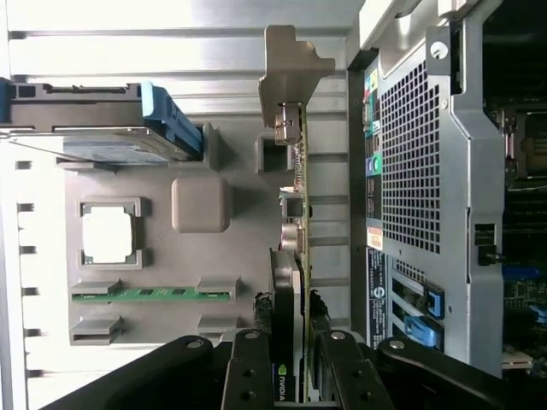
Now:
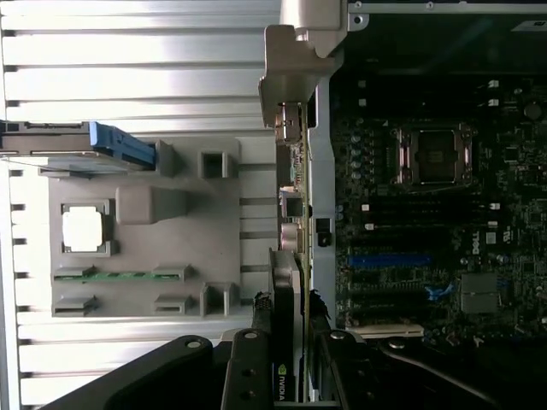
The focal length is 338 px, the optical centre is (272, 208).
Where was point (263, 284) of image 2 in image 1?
[328, 302]
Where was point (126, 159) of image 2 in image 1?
[176, 143]
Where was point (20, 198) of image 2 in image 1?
[28, 196]
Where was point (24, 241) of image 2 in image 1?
[33, 249]
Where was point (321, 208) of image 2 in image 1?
[483, 210]
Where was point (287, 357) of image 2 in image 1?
moved
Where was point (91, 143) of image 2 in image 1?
[144, 113]
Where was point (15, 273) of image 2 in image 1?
[23, 289]
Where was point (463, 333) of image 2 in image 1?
out of view
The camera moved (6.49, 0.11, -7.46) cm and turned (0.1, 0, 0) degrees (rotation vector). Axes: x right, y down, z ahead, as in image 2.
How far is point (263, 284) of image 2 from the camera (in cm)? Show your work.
In image 1: (328, 302)
Lens distortion: small
With the camera's turn undone = (328, 302) rotated by (-0.1, 0, 0) degrees = (328, 303)
Shift in x = 328 - 263 = 65 px
Pixels from centre = 328 - 272 = 56 px
Depth = (focal length * move right - pixels from centre * move ahead) / shift = (338 * 6.49 - 56 * (-7.46)) / 65 = (2193.62 - (-417.76)) / 65 = 2611.38 / 65 = 40.2 cm
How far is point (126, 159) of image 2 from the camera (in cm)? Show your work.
In image 1: (176, 143)
Lens distortion: small
With the camera's turn undone = (176, 143) rotated by (-0.1, 0, 0) degrees = (176, 144)
Shift in x = 176 - 126 = 50 px
Pixels from centre = 176 - 272 = -96 px
Depth = (focal length * move right - pixels from centre * move ahead) / shift = (338 * 6.49 - (-96) * (-7.46)) / 50 = (2193.62 - 716.16) / 50 = 1477.46 / 50 = 29.5 cm
